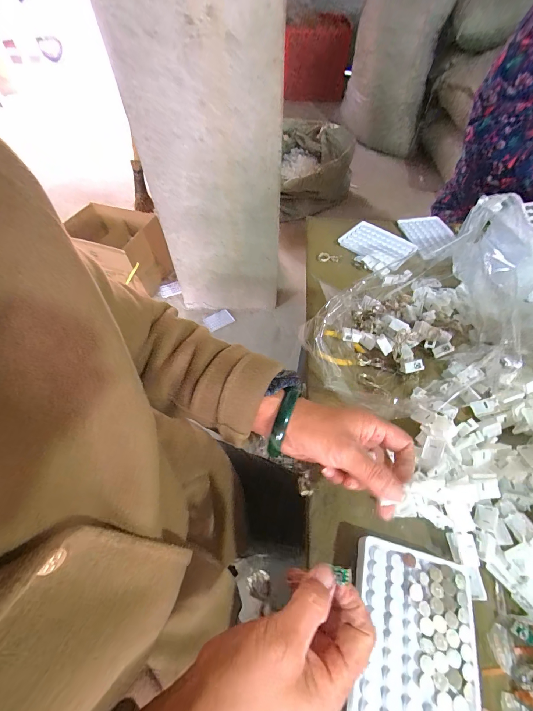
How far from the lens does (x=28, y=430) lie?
0.511 feet

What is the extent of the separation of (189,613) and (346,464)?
24.1 centimetres

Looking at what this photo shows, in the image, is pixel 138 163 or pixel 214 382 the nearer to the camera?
pixel 214 382

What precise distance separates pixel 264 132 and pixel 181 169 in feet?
0.911

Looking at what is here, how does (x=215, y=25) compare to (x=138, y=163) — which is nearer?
(x=215, y=25)

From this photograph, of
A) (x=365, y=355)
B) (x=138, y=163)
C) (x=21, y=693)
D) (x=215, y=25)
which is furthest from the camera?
(x=138, y=163)

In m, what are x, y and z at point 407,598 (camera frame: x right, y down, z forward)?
(0.125, 0.216, 0.258)

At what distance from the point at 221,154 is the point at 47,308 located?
2.894ft

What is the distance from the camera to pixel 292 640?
18.1cm

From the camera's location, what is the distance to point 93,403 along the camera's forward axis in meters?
0.185

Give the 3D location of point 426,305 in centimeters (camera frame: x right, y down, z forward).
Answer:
(26.8, -8.3, 49.1)

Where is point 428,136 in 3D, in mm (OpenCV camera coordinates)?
(980, -1329, 1790)

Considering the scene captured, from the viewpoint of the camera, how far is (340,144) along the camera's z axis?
1.602 m

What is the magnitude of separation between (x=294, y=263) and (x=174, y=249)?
28.12 inches

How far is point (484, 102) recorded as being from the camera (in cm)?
63.0

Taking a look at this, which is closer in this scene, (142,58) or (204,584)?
(204,584)

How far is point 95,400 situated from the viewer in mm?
185

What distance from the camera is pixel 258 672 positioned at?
0.569 ft

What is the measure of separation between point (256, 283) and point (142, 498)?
3.840 feet

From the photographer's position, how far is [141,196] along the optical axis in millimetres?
1429

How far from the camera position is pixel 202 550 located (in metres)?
0.319

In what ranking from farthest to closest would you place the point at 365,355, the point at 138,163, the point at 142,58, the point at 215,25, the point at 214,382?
1. the point at 138,163
2. the point at 142,58
3. the point at 215,25
4. the point at 365,355
5. the point at 214,382

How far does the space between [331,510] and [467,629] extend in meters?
0.137
